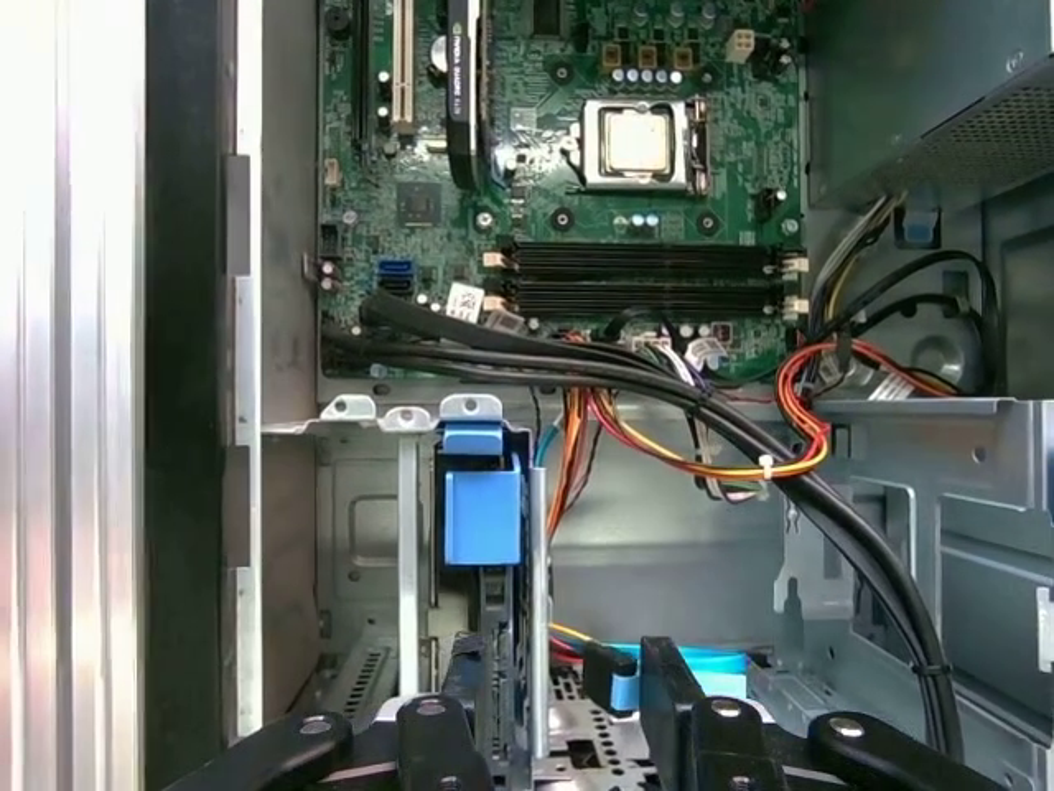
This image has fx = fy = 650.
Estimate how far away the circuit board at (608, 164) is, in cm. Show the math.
Physical span ≈ 24.5 cm
Edge pixels: (320, 164), (799, 164)
Span in pixels = 799 - 320 = 479 px
Depth = focal length * physical span / span in pixels = 650 * 24.5 / 479 = 33.2 cm
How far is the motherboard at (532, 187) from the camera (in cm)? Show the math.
Physical span ≈ 24.5 cm
Edge pixels: (320, 187), (799, 187)
Span in pixels = 799 - 320 = 479 px
Depth = focal length * physical span / span in pixels = 650 * 24.5 / 479 = 33.2 cm
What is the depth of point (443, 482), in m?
0.19
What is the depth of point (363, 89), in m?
0.32
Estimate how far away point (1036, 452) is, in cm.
19.5
